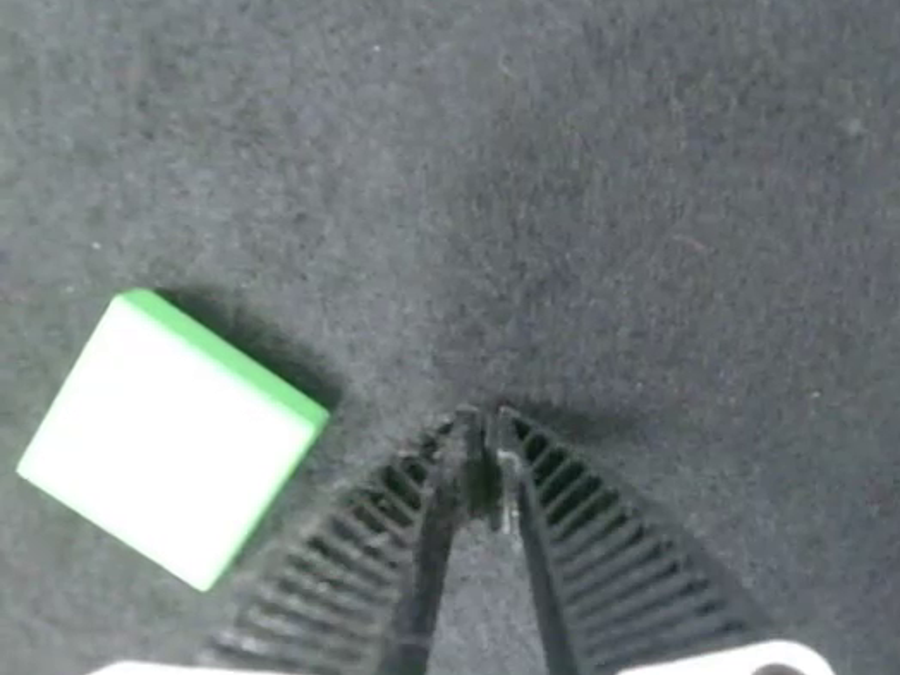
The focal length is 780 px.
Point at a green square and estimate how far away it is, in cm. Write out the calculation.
Position in the image: (169, 440)
Edge pixels: (71, 373), (267, 504)
Size in pixels = √((267 - 71)² + (504 - 373)²) = 236 px
Actual size ≈ 3.5 cm
Depth = focal length · actual size / size in pixels = 780 · 3.5 / 236 = 11.6 cm
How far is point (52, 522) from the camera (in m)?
0.134
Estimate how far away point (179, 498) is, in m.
0.121
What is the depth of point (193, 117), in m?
0.117
